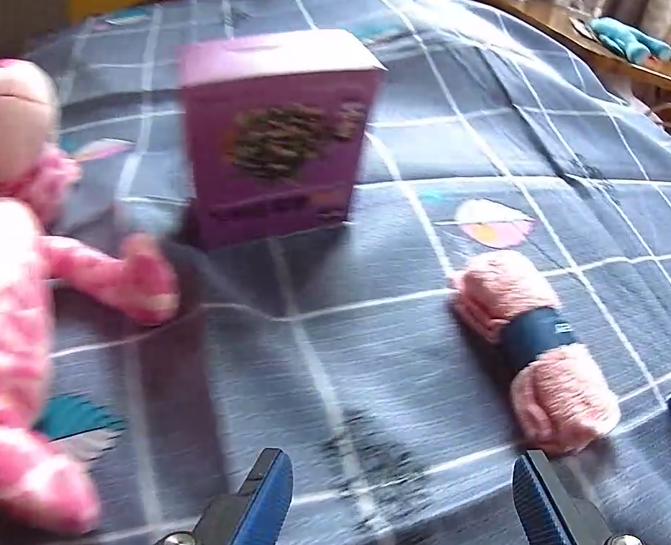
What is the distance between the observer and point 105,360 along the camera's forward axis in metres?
0.214

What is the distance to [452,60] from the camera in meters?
0.446

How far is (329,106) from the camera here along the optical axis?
220 mm

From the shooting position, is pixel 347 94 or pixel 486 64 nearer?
pixel 347 94

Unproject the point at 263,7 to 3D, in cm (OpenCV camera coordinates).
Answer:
(-11.8, -39.2, 56.3)

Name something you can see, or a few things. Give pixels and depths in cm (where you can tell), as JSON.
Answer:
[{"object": "dark band", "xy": [530, 345]}, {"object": "purple box", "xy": [279, 128], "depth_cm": 22.0}]

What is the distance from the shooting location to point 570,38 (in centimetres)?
71.4

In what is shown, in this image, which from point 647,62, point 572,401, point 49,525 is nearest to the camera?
point 49,525

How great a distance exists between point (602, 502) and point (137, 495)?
0.753 ft

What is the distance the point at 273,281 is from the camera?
0.260 metres

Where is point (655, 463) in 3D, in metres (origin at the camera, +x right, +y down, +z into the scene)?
(0.183, 0.105, 0.188)

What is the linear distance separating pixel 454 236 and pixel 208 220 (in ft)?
0.536

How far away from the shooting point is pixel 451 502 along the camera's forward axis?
6.95 inches

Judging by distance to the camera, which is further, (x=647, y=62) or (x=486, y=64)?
(x=647, y=62)

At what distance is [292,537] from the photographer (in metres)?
0.154

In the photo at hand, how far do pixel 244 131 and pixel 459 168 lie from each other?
0.678 ft

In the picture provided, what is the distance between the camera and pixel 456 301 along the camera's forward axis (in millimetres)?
256

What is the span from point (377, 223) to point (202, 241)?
0.380ft
